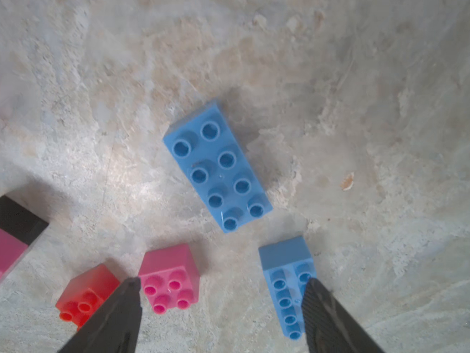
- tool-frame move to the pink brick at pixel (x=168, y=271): 1.3 inches left, 1.7 inches down and 1.6 inches forward.
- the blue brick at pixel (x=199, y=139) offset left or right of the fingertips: 0.4 inches left.
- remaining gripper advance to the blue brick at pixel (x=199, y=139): 1.9 inches.
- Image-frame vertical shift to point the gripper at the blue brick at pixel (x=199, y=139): Up.
